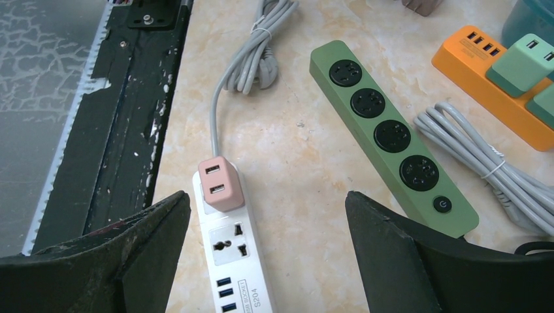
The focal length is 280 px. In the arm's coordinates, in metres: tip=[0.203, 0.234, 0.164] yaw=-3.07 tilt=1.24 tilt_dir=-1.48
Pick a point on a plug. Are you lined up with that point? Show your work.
Plug: pixel (224, 197)
Where the gripper would land if lowered straight down: (281, 232)
Gap right in the image ≈ -0.044 m
Gap up in the image ≈ 0.019 m
Image right, in the arm's axes = (cos(yaw), sin(yaw)) = (cos(-3.07), sin(-3.07)) = (-0.997, -0.072)
Image up, in the arm's axes = (-sin(yaw), cos(yaw)) = (0.072, -0.997)
Move = gap right * image right + gap up * image up = -0.044 * (-0.997, -0.072) + 0.019 * (0.072, -0.997) = (0.045, -0.016) m
New position = tip + move = (0.203, 0.234) + (0.045, -0.016) = (0.248, 0.218) m
Length of the move = sqrt(0.045^2 + (-0.016)^2) = 0.048 m
Lined up (within 0.02 m)? 0.048 >= 0.02, so no
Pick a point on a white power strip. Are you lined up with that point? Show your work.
White power strip: pixel (241, 289)
Where the gripper would land if lowered straight down: (281, 232)
Gap right in the image ≈ -0.034 m
Gap up in the image ≈ -0.054 m
Image right, in the arm's axes = (cos(yaw), sin(yaw)) = (cos(-3.07), sin(-3.07)) = (-0.997, -0.072)
Image up, in the arm's axes = (-sin(yaw), cos(yaw)) = (0.072, -0.997)
Move = gap right * image right + gap up * image up = -0.034 * (-0.997, -0.072) + (-0.054) * (0.072, -0.997) = (0.030, 0.056) m
New position = tip + move = (0.203, 0.234) + (0.030, 0.056) = (0.233, 0.290) m
Length of the move = sqrt(0.030^2 + 0.056^2) = 0.064 m
Lined up (within 0.02 m)? 0.064 >= 0.02, so no
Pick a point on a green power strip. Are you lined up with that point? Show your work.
Green power strip: pixel (435, 205)
Where the gripper would land if lowered straight down: (281, 232)
Gap right in the image ≈ 0.144 m
Gap up in the image ≈ 0.018 m
Image right, in the arm's axes = (cos(yaw), sin(yaw)) = (cos(-3.07), sin(-3.07)) = (-0.997, -0.072)
Image up, in the arm's axes = (-sin(yaw), cos(yaw)) = (0.072, -0.997)
Move = gap right * image right + gap up * image up = 0.144 * (-0.997, -0.072) + 0.018 * (0.072, -0.997) = (-0.142, -0.028) m
New position = tip + move = (0.203, 0.234) + (-0.142, -0.028) = (0.061, 0.206) m
Length of the move = sqrt((-0.142)^2 + (-0.028)^2) = 0.145 m
Lined up (within 0.02 m)? 0.145 >= 0.02, so no
